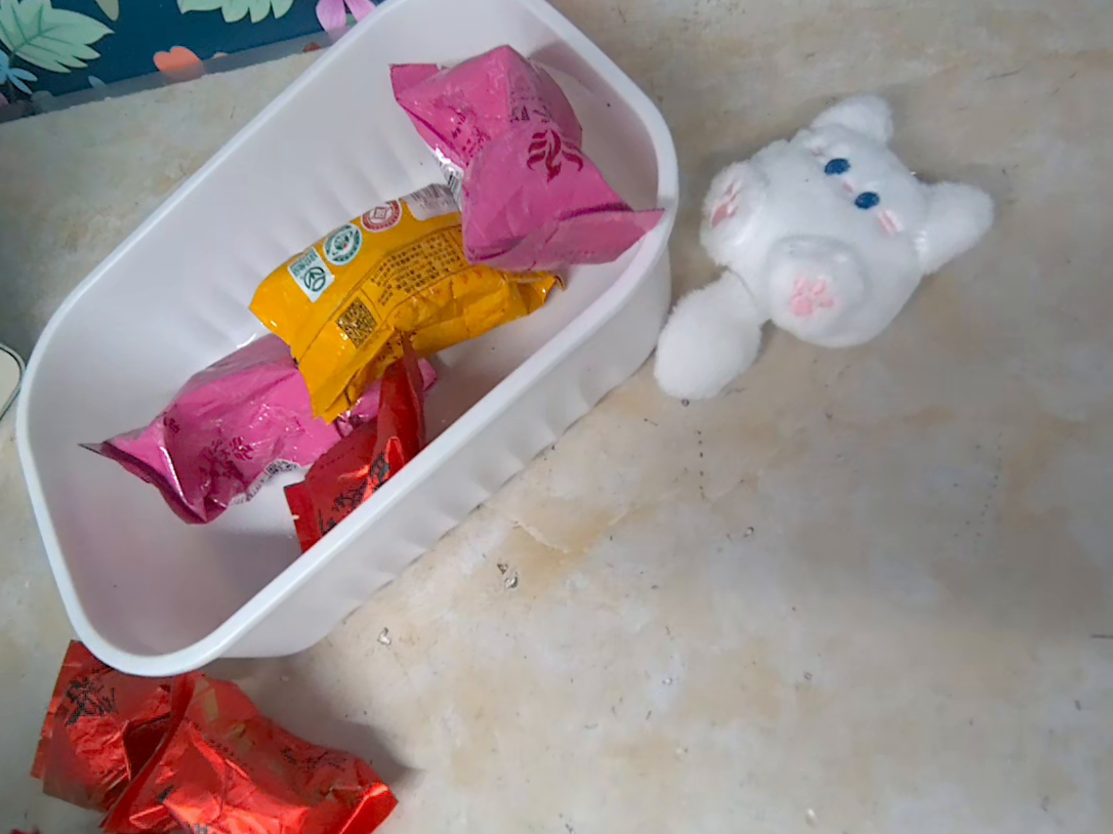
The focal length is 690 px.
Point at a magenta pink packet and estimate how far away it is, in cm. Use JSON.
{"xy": [235, 429], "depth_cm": 26.5}
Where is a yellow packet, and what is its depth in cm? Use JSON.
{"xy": [384, 284], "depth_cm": 23.6}
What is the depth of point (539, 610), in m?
0.250
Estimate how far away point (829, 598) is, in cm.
22.2
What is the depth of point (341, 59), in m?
0.264
